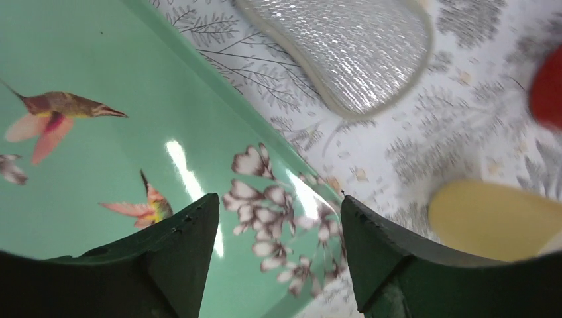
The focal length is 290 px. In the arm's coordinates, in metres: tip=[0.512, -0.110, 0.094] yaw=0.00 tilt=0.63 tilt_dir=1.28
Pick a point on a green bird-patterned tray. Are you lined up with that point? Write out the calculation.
Green bird-patterned tray: pixel (133, 135)
Going straight down, the gripper lands at: (260, 161)
Offset right in the picture ≈ -0.087 m
Offset up in the picture ≈ 0.024 m
Picture right, in the arm's axes = (cos(yaw), sin(yaw)) = (cos(0.00), sin(0.00)) = (1.000, 0.000)
Picture up, in the arm's axes = (-sin(yaw), cos(yaw)) = (0.000, 1.000)
Move = offset right · picture right + offset up · picture up = -0.087 · (1.000, 0.000) + 0.024 · (0.000, 1.000) = (-0.087, 0.024) m
Target = tip + move = (0.512, -0.110) + (-0.087, 0.024) = (0.425, -0.086) m
Length of the move = √((-0.087)² + 0.024²) = 0.090 m
Lined up (within 0.02 m)? 0.090 ≥ 0.02, so no
